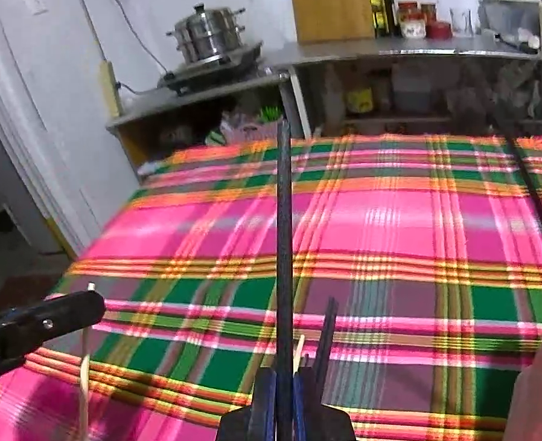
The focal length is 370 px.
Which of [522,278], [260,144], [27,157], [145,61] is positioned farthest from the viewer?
[145,61]

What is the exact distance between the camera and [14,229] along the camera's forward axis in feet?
8.264

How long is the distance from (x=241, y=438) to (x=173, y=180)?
546 millimetres

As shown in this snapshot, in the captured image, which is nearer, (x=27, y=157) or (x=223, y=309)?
(x=223, y=309)

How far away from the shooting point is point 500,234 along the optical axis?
30.2cm

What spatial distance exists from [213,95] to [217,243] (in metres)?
0.920

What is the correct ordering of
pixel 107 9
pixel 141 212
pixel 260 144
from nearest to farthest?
pixel 141 212 → pixel 260 144 → pixel 107 9

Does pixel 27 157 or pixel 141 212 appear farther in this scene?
pixel 27 157

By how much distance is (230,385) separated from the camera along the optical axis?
0.824 feet

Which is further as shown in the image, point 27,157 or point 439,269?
point 27,157

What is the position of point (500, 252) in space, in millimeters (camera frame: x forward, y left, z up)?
(285, -202, -21)

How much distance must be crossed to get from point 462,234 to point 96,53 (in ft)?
4.699

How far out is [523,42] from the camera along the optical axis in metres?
0.949

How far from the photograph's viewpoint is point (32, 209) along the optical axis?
65.31 inches

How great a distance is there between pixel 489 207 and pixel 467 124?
1.097 m

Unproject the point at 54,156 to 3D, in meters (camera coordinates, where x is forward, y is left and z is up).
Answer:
(1.149, 0.759, 0.255)

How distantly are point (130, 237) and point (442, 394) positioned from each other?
411 millimetres

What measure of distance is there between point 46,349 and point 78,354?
5.7 cm

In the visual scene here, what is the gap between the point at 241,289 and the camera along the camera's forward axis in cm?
32.6

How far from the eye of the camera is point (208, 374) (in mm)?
264

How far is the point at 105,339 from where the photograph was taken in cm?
32.5

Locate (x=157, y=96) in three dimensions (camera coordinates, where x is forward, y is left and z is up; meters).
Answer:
(1.393, 0.446, 0.507)

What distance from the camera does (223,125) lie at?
4.368ft
